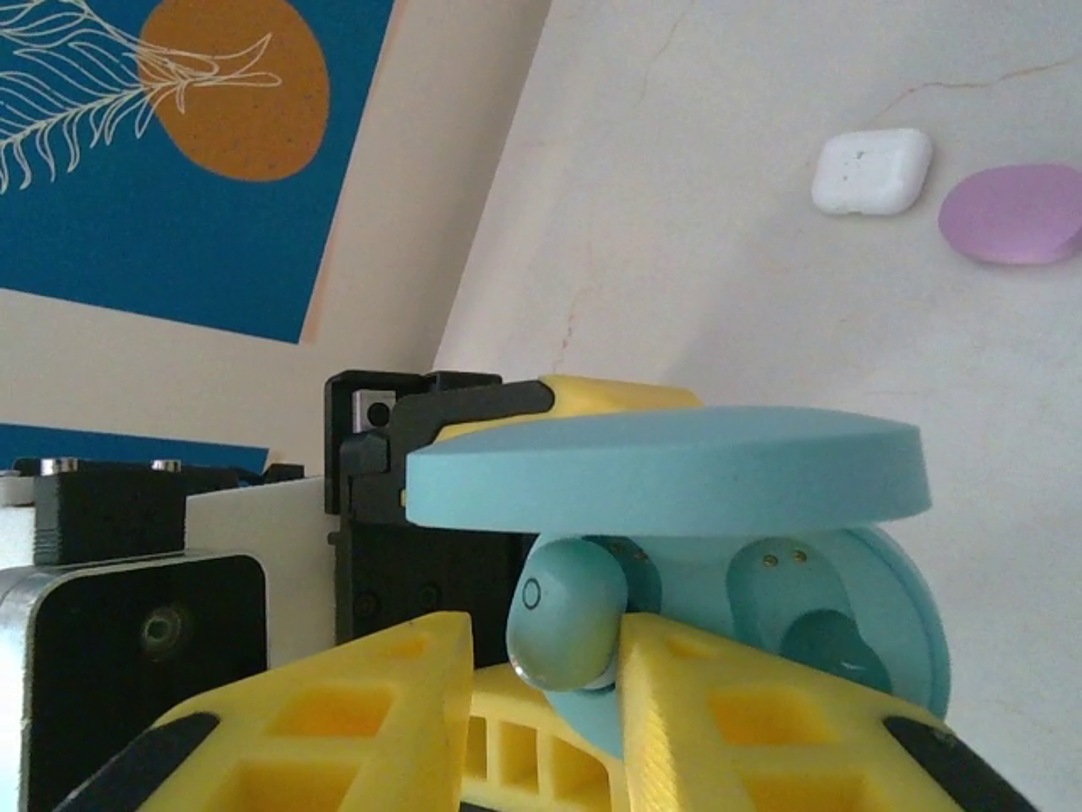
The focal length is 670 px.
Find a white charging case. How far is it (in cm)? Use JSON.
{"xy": [871, 171], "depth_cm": 34.9}
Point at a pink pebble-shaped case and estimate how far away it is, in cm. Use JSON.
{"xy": [1015, 213], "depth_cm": 29.0}
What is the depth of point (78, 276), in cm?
57.4
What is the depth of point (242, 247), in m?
0.635
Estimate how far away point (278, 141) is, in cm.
61.6
